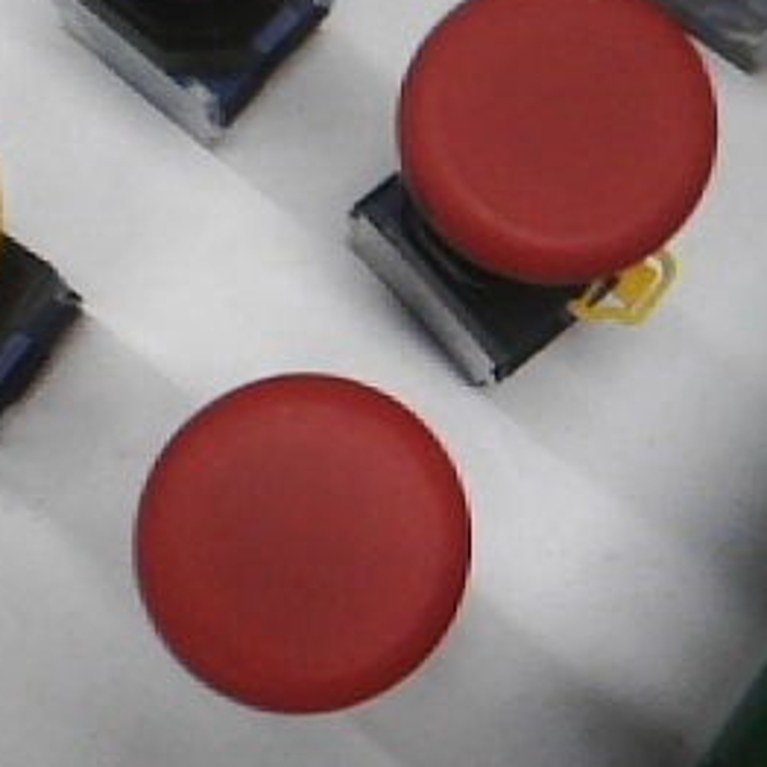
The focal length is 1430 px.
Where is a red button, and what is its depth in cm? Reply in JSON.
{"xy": [305, 522], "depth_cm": 16.1}
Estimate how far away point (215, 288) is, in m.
0.239
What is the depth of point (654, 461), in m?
0.240
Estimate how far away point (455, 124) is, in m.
0.167
